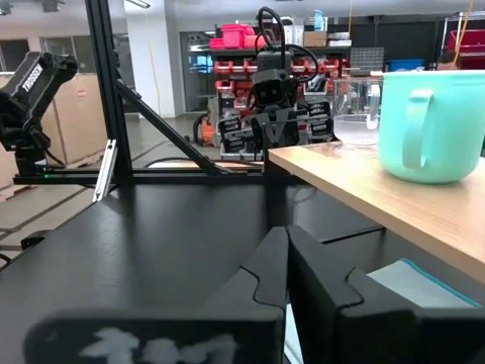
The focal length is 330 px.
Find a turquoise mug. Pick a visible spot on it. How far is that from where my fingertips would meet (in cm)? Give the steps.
Where the fingertips would meet: at (284, 238), depth ≈ 10.9 cm
Turquoise mug: at (437, 101), depth ≈ 24.2 cm
Forward = object depth − fingertip depth = 24.2 − 10.9 = 13.3 cm
Right of the fingertips ≈ 12.7 cm
Down from the fingertips ≈ -7.9 cm
Total distance = √(forward² + right² + down²) = √(13.3² + 12.7² + (-7.9)²) = 20.0 cm
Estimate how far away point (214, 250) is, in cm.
48.0
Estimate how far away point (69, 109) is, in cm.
325.7
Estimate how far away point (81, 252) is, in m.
0.482
